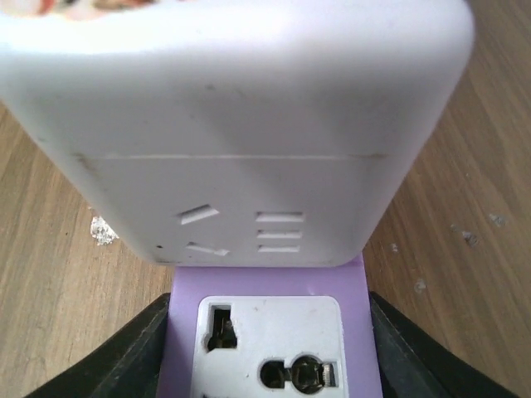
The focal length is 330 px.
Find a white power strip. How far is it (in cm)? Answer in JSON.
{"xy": [257, 343], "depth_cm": 7.6}
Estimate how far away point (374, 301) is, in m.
0.080
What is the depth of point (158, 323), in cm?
7.3
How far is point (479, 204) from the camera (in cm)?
12.8
